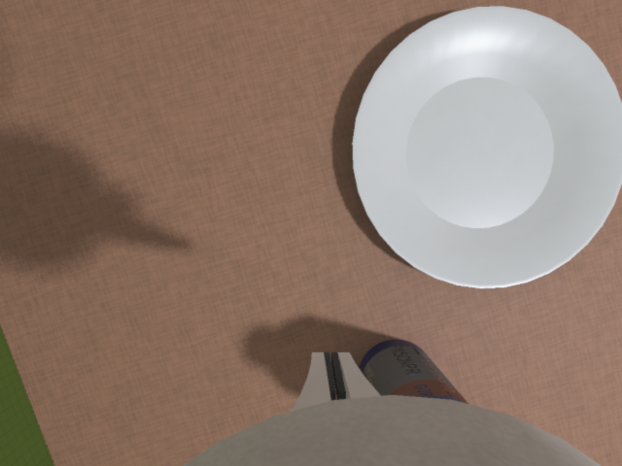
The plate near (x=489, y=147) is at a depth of 11.7 inches.
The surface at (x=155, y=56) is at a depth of 11.4 inches.
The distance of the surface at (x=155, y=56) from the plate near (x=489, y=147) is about 9.9 inches.
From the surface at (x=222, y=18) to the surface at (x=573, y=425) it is 16.1 inches.
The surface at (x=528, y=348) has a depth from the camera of 12.3 inches.
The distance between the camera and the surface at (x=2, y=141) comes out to 11.4 inches.
